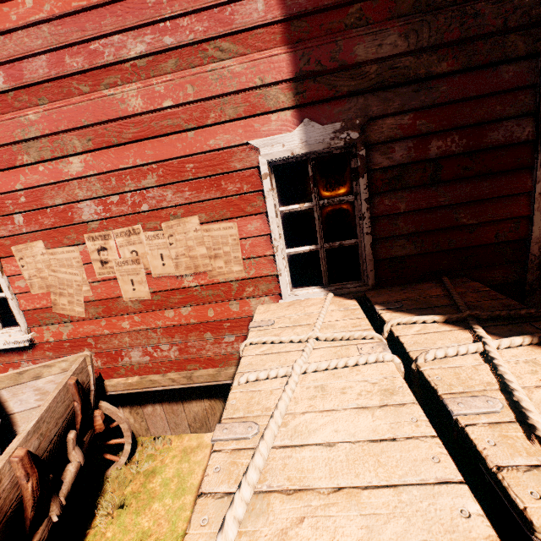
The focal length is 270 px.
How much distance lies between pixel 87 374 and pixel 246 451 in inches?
92.1

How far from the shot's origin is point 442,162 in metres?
2.42

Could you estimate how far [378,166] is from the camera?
96.7 inches

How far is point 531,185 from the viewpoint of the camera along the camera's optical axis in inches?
94.7

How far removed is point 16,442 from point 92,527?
1779 mm

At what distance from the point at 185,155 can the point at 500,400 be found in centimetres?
283

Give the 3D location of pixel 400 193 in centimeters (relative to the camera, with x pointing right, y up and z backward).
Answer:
(121, 72, -252)

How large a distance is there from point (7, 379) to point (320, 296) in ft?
10.4

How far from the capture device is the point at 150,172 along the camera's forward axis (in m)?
2.64

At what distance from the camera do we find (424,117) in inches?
91.9

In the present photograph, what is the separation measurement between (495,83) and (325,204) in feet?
5.38

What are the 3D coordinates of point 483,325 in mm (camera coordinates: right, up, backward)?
(1421, -364, -1808)

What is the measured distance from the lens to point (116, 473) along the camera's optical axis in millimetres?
3109

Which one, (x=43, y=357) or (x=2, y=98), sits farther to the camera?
(x=43, y=357)

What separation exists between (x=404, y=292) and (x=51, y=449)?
124 inches

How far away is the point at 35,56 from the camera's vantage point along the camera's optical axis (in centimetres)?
245

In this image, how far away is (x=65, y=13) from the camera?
2328 millimetres

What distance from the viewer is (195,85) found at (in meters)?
2.39

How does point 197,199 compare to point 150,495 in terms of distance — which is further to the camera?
point 150,495

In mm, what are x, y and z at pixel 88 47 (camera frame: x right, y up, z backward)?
(-1613, 1972, -2395)

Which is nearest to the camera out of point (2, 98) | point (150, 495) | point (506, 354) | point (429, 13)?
point (506, 354)

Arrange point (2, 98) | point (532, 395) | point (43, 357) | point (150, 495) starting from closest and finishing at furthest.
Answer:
point (532, 395)
point (2, 98)
point (150, 495)
point (43, 357)

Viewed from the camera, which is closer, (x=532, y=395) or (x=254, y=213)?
(x=532, y=395)
